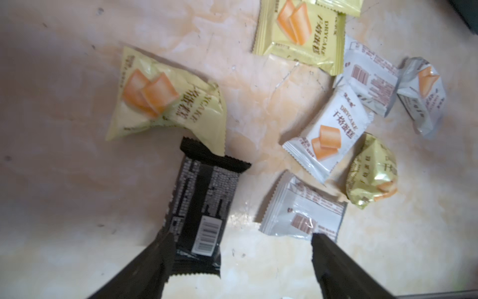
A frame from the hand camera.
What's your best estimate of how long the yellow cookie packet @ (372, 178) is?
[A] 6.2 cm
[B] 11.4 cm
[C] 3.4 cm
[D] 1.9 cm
[A]
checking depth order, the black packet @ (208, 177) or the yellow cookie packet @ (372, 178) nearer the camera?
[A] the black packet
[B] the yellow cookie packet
[A]
